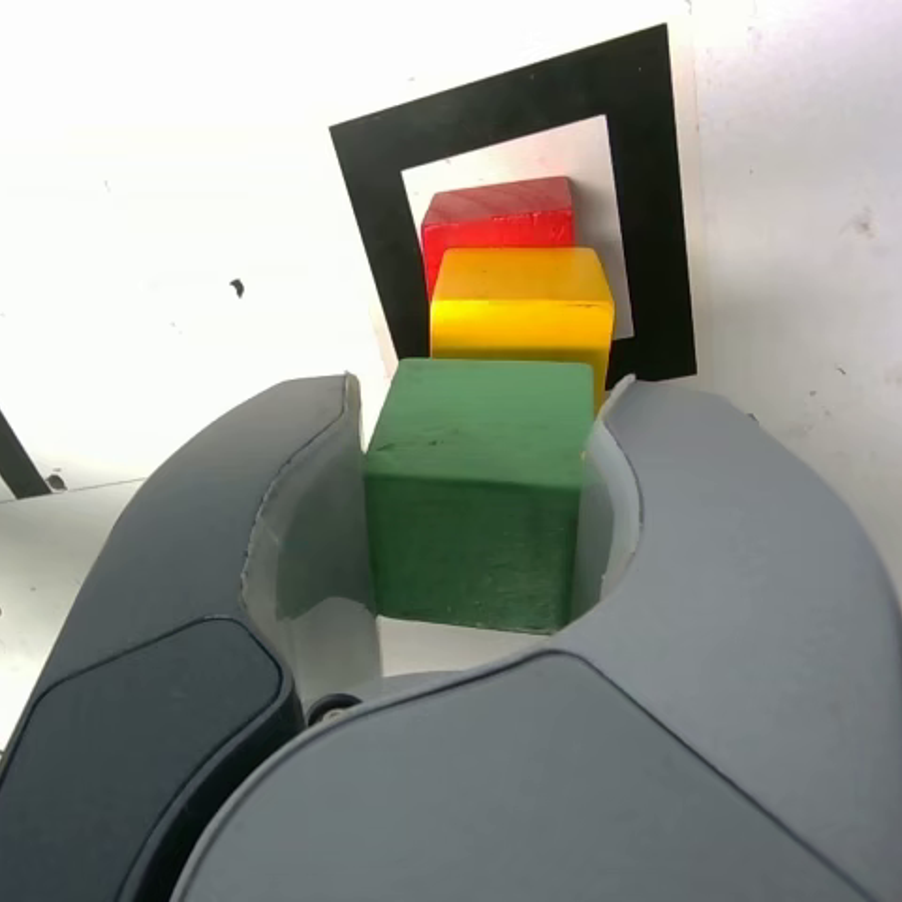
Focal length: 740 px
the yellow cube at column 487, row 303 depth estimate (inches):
6.4
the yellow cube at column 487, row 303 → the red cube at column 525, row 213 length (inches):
1.8
